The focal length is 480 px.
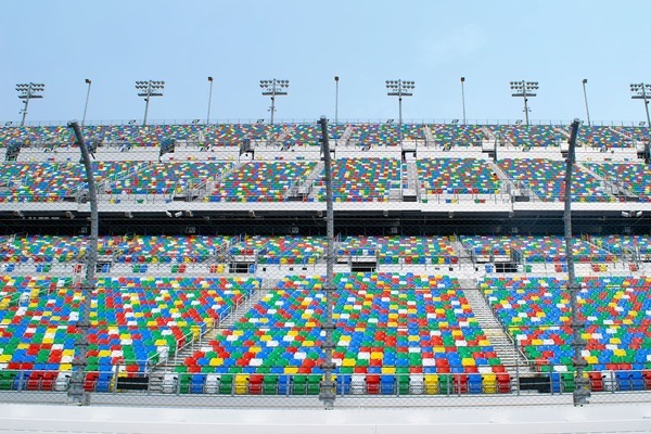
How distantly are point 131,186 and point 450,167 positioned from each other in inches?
844

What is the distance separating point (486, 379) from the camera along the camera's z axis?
37.5ft

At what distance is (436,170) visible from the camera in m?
33.3

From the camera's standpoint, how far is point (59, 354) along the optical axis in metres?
13.9

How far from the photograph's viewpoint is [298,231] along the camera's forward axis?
2780 cm

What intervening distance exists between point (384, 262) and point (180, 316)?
9149 mm

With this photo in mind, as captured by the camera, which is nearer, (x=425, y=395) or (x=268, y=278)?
(x=425, y=395)

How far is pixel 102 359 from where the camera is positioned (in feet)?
43.8

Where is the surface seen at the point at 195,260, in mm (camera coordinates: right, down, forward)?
(-5888, 1995, 21812)

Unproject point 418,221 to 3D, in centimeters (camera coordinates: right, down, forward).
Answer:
(532, 28, 2755)

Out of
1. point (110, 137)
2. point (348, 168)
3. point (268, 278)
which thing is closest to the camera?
point (268, 278)

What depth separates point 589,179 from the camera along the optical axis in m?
31.0

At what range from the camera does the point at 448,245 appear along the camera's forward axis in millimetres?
25312

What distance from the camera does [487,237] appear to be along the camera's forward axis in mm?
26797

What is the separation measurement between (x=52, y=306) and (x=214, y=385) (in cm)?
995

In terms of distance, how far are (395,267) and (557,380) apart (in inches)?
396

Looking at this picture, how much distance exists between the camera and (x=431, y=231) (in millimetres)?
27469

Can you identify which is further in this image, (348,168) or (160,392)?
(348,168)

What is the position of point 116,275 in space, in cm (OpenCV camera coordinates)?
(-918, 255, 2111)

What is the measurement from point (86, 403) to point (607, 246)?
24992mm

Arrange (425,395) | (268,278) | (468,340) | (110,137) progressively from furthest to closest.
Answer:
(110,137), (268,278), (468,340), (425,395)

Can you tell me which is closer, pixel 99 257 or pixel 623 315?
pixel 623 315

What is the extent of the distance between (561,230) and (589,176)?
7.15m
